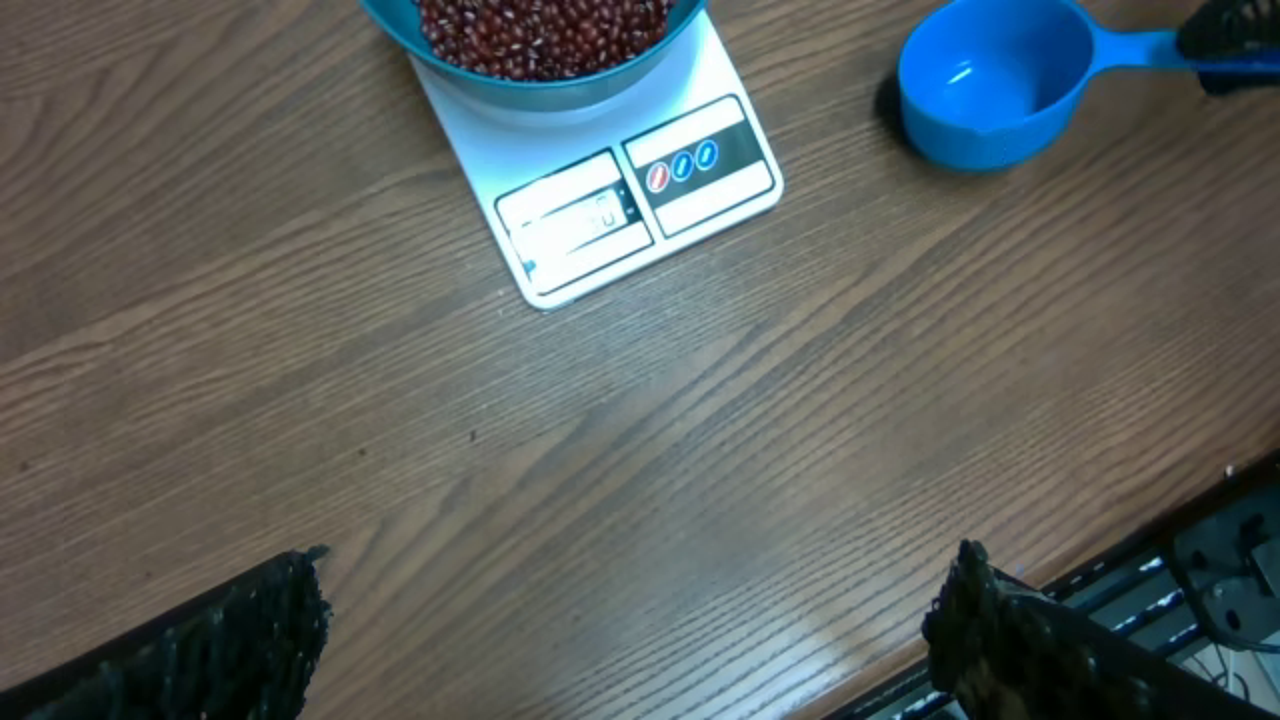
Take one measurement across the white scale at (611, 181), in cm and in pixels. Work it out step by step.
Physical size: about 15.1 cm
Edge pixels: (474, 190), (733, 69)
Size in the image = sqrt((733 - 474)^2 + (190 - 69)^2) = 286 px
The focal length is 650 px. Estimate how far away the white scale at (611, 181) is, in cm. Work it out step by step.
Depth = focal length * physical size / size in the image = 650 * 15.1 / 286 = 34.3 cm
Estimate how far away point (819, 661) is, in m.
0.348
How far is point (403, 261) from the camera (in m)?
0.348
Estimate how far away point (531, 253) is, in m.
0.336
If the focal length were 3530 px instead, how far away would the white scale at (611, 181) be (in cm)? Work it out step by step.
Depth = focal length * physical size / size in the image = 3530 * 15.1 / 286 = 186.4 cm
